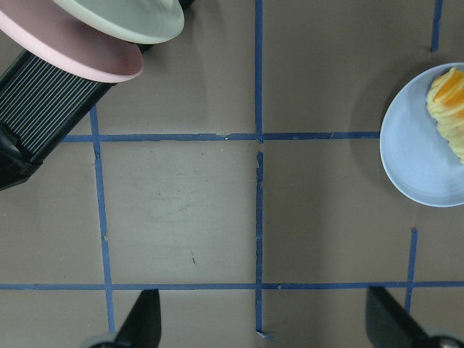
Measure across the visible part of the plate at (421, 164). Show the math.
Real size ~ 18.3 cm
Opposite edges: (421, 73), (421, 203)
Size in pixels = 203 - 73 = 130 px
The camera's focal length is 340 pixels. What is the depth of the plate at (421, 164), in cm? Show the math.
Distance from the camera = focal length * real size / size in pixels = 340 * 18.3 / 130 = 47.9 cm
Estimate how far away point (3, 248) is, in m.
0.527
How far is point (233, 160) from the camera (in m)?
0.500
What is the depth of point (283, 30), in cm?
46.4
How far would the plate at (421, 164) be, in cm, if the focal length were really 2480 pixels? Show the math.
Distance from the camera = focal length * real size / size in pixels = 2480 * 18.3 / 130 = 349.1 cm
